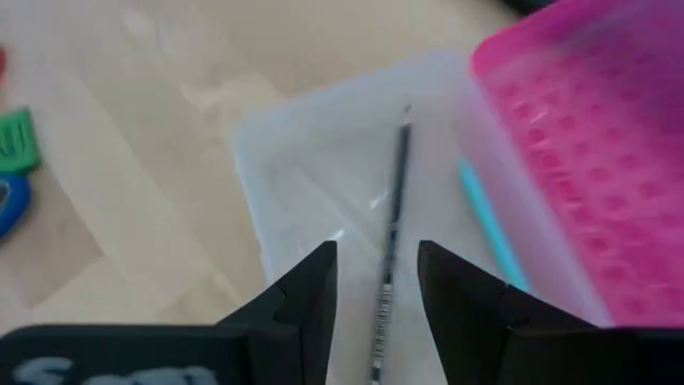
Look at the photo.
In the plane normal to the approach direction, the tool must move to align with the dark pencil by 0.9 cm to the right and 6.2 cm down.
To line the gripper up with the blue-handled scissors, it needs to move 20.2 cm to the left.
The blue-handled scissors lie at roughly 20.0 cm from the camera.
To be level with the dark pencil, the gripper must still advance 4.9 cm.
